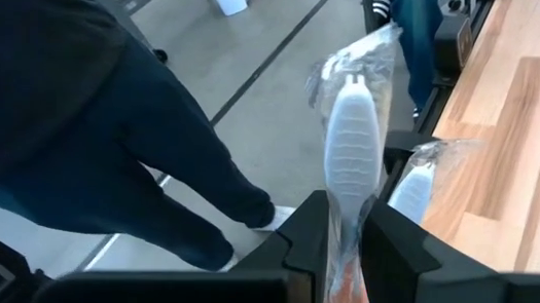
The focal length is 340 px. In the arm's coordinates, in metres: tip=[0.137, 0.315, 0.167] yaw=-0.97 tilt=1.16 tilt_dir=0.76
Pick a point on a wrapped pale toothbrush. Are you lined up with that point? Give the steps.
Wrapped pale toothbrush: pixel (350, 140)
Where the gripper would land if lowered vertically: (341, 204)
Gap right in the picture ≈ 0.011 m
Gap up in the picture ≈ 0.000 m
Picture right, in the arm's axes = (cos(yaw), sin(yaw)) = (cos(-0.97), sin(-0.97)) = (0.565, -0.825)
Picture up, in the arm's axes = (-sin(yaw), cos(yaw)) = (0.825, 0.565)
Move = gap right × picture right + gap up × picture up = 0.011 × (0.565, -0.825) + 0.000 × (0.825, 0.565) = (0.006, -0.009) m
Target = tip + move = (0.137, 0.315) + (0.006, -0.009) = (0.143, 0.306) m
Length of the move = √(0.006² + (-0.009)²) = 0.011 m
Lined up (within 0.02 m)? 0.011 < 0.02, so yes
